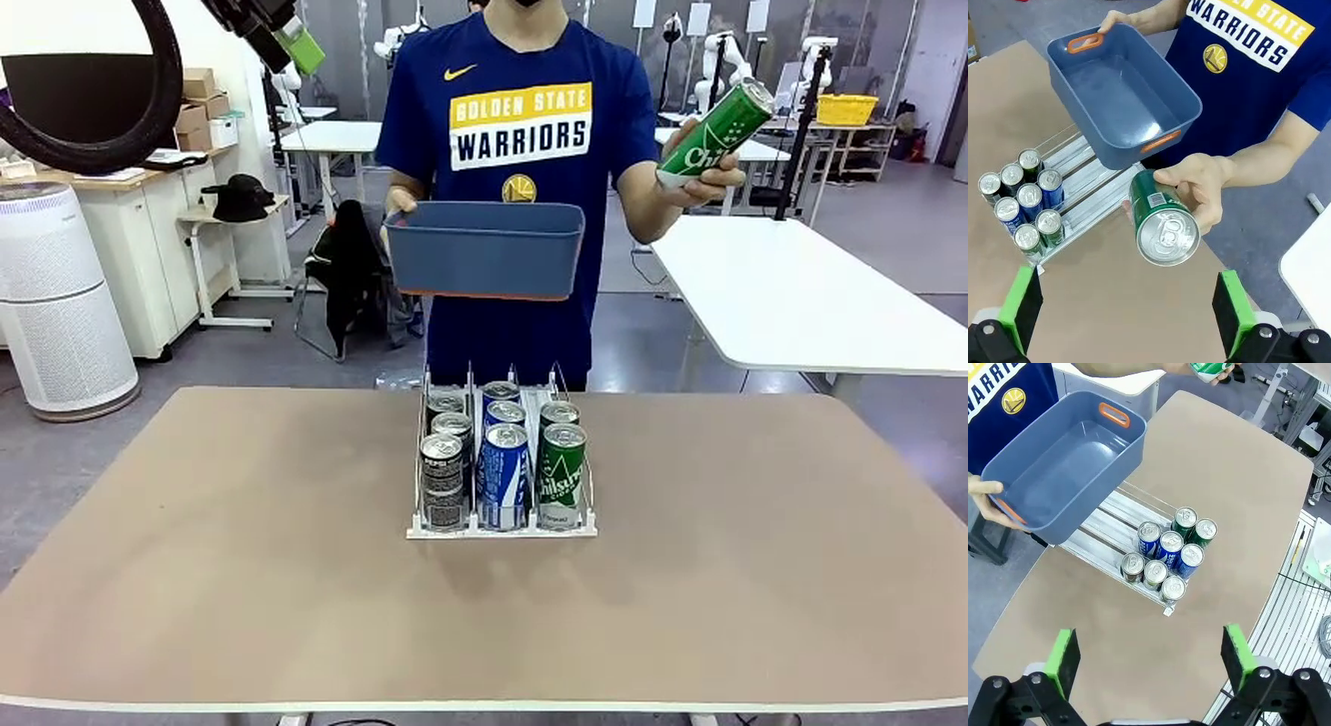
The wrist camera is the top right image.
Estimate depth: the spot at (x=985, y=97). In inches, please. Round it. About 37 inches
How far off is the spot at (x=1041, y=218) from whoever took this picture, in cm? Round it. About 65 centimetres
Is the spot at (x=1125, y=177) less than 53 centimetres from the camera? No
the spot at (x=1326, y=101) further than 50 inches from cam No
